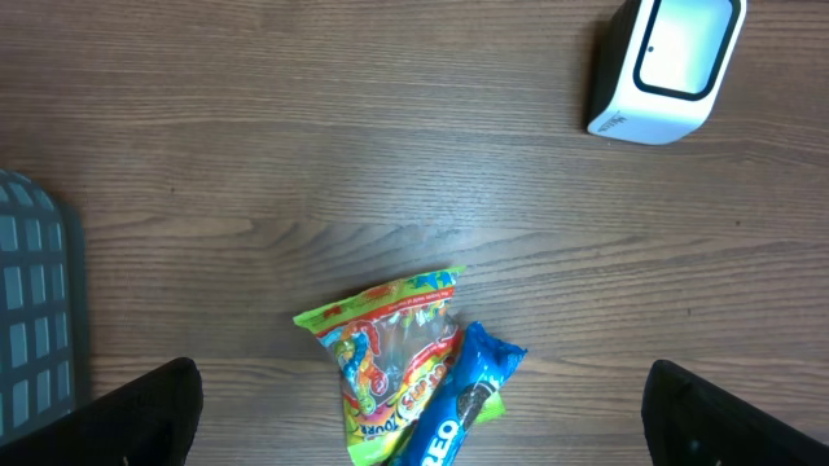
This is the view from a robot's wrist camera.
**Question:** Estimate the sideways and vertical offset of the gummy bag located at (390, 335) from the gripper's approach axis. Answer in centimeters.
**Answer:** 2.0 centimeters left / 14.5 centimeters down

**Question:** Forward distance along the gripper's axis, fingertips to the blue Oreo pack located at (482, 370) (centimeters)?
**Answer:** 18.4 centimeters

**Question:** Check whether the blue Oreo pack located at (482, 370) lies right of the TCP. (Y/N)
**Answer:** Y

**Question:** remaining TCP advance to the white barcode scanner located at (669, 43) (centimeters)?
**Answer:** 30.4 centimeters

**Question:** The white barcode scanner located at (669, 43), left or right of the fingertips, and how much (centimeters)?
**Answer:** 20.6 centimeters right

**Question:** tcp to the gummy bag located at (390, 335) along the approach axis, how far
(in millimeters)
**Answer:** 191 millimeters

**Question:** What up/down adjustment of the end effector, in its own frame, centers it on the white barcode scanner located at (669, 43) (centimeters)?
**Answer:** 6.3 centimeters up

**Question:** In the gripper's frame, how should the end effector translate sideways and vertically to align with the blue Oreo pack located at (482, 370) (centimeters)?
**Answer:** 5.3 centimeters right / 17.5 centimeters down

